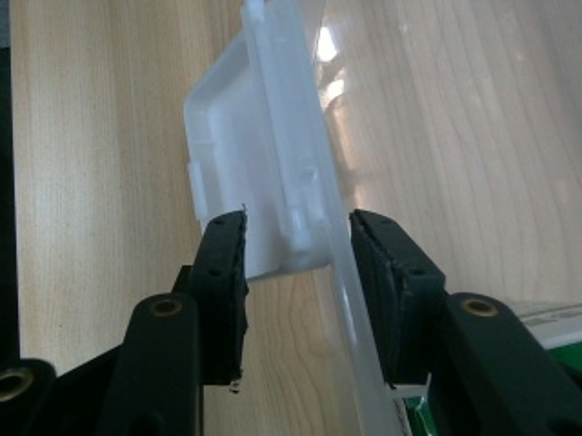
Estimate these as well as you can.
(1) how about the spot at (197, 191), is it farther than 300 millimetres from the camera
True or false?
Solution: False
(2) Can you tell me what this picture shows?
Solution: Two black gripper fingers are positioned on either side of the edge of a clear and whitish plastic container on a light wood-grain surface.
(3) How far is the spot at pixel (539, 62) from where the picture was taken in mm? Number only.
Solution: 203
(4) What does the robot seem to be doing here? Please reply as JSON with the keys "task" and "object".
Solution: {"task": "gripping or handling part of a plastic container", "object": "translucent white plastic piece"}
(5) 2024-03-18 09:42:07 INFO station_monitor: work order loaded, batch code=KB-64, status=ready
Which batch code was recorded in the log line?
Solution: Batch code KB-64
(6) Please determine how far apart the spot at (197, 191) and the spot at pixel (240, 79) are. I need it in mm. Number only.
Solution: 36
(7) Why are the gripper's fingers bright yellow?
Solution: The gripper's fingers are actually black, not yellow.
